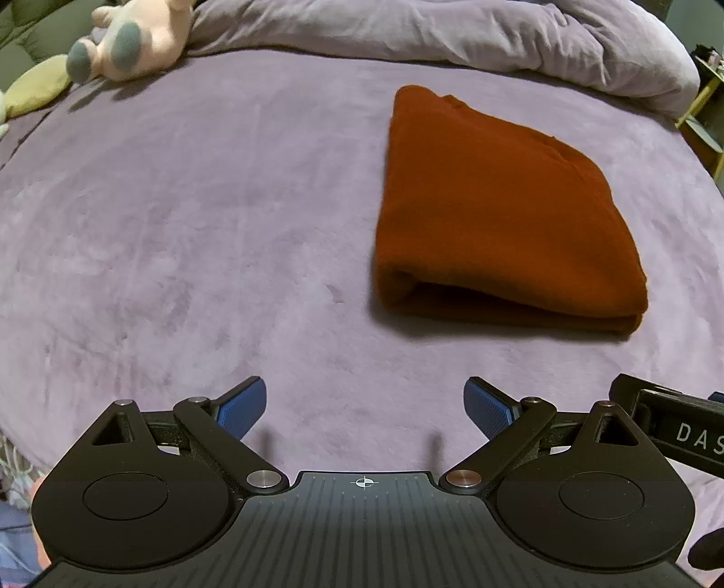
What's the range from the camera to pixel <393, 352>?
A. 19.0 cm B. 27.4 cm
A.

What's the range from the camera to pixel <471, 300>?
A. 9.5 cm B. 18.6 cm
B.

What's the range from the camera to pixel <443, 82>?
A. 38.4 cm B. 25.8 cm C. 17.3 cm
A.

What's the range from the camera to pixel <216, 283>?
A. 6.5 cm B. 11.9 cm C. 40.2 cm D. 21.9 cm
D.

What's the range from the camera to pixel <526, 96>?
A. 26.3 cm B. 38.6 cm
B.

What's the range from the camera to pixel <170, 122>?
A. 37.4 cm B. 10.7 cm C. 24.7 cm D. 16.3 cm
A.

